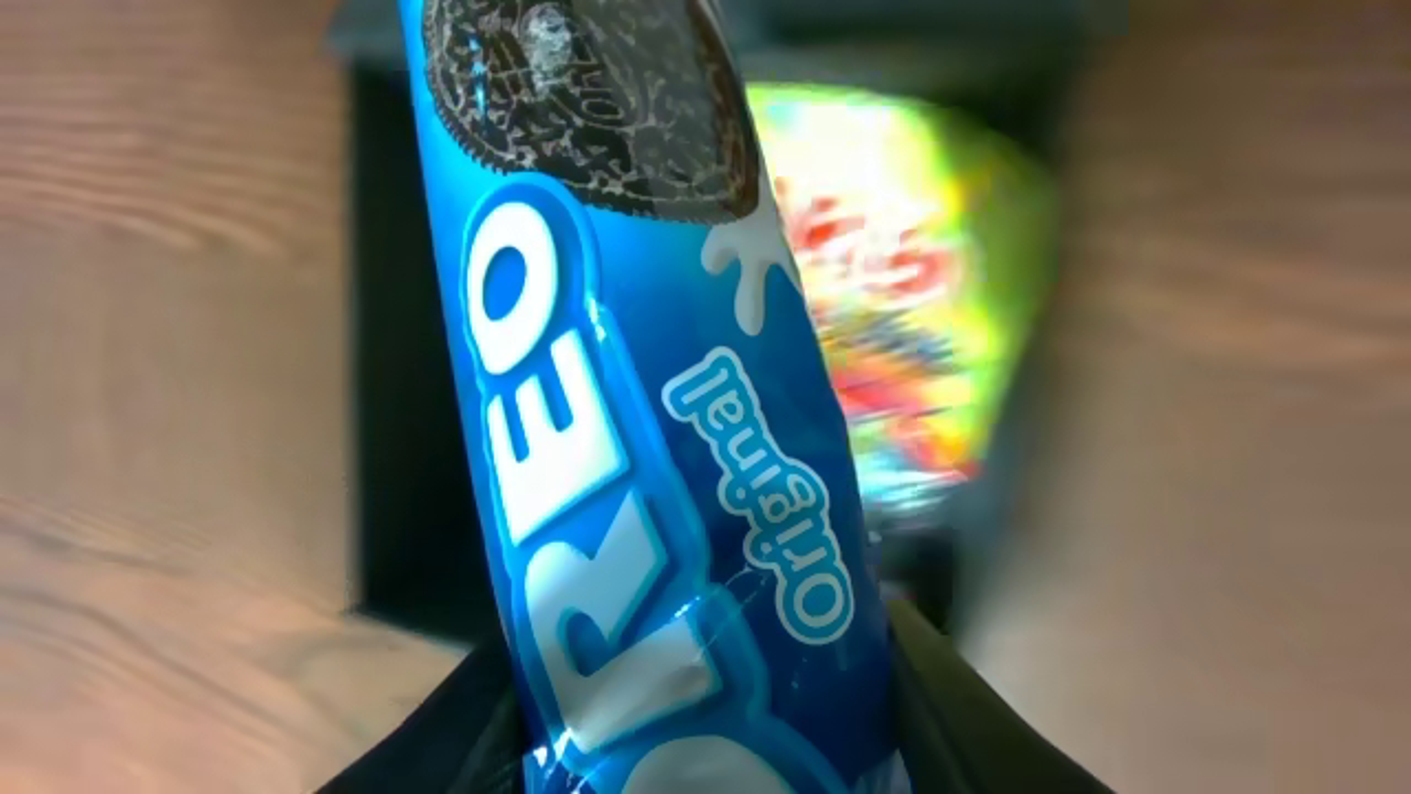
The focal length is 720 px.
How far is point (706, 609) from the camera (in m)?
0.067
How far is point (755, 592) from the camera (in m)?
0.068
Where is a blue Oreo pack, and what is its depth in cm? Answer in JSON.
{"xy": [693, 614], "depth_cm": 6.7}
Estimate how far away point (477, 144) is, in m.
0.078
